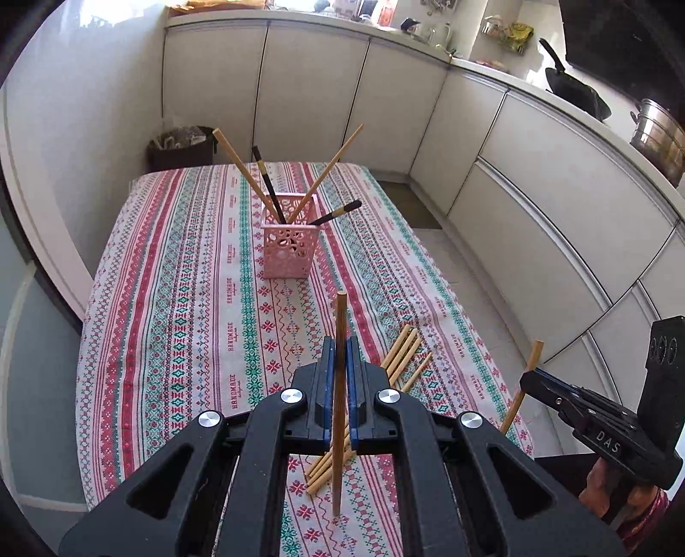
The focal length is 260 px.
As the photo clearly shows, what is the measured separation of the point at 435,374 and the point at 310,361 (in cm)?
16.8

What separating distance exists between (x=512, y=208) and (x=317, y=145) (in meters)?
0.842

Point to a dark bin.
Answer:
[180,145]

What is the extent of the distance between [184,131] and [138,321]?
2.800 feet

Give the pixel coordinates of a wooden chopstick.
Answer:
[339, 325]

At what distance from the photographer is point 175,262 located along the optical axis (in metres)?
0.344

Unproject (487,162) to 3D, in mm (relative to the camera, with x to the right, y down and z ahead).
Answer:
(541, -441, 810)

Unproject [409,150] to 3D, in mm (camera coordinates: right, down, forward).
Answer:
(338, -656, 1194)

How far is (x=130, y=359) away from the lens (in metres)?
0.233

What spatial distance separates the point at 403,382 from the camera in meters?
0.308

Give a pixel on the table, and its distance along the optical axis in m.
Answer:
[171, 300], 0.305 m

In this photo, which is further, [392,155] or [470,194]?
[392,155]

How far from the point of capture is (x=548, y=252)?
2.067 feet

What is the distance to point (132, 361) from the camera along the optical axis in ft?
0.763

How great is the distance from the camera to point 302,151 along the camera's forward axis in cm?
107.0

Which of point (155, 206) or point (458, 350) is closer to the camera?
point (458, 350)

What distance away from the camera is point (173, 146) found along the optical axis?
0.731 metres

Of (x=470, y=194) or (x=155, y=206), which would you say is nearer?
(x=155, y=206)

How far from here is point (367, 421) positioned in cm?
7.0

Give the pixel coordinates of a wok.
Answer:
(578, 89)

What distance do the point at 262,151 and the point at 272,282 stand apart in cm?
88.9

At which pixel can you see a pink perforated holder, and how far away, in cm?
(290, 248), 33.3 cm
